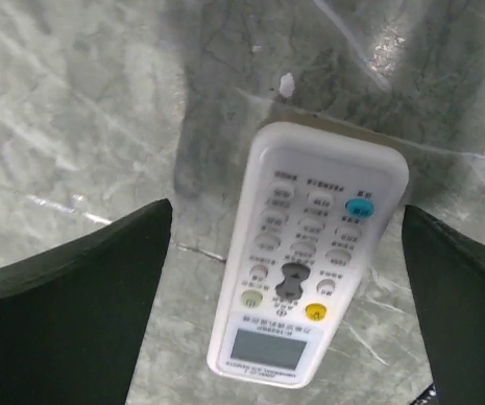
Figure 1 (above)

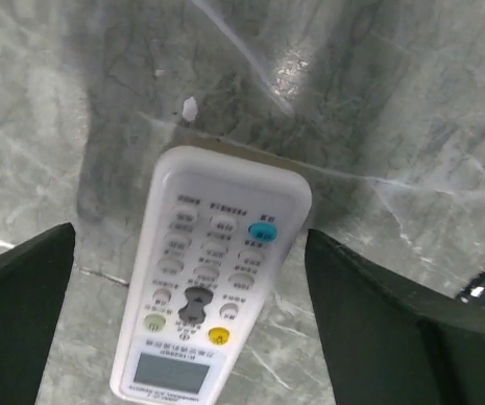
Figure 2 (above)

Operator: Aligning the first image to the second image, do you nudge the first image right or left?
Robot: left
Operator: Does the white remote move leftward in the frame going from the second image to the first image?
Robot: no
